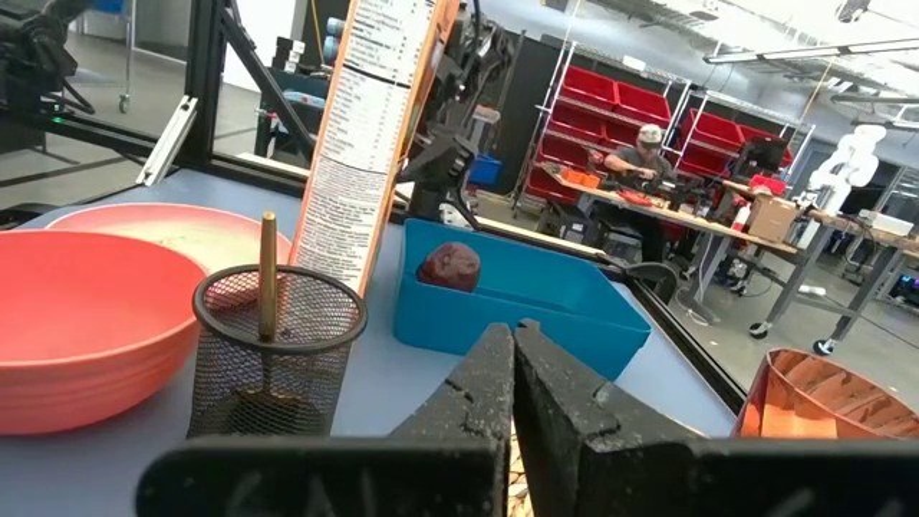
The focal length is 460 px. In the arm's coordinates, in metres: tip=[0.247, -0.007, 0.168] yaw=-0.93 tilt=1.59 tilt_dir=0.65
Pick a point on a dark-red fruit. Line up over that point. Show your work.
Dark-red fruit: at (453, 264)
Going straight down, the gripper lands: below the image
Error right in the image ≈ 0.013 m
Error up in the image ≈ 0.395 m
Image right, in the arm's axes = (cos(yaw), sin(yaw)) = (cos(-0.93), sin(-0.93)) = (0.598, -0.802)
Image up, in the arm's axes = (-sin(yaw), cos(yaw)) = (0.802, 0.598)
Move = error right × image right + error up × image up = 0.013 × (0.598, -0.802) + 0.395 × (0.802, 0.598) = (0.325, 0.226) m
New position = tip + move = (0.247, -0.007) + (0.325, 0.226) = (0.572, 0.219) m
Length of the move = √(0.325² + 0.226²) = 0.396 m
Lined up already (within 0.02 m)? 0.396 ≥ 0.02, so no
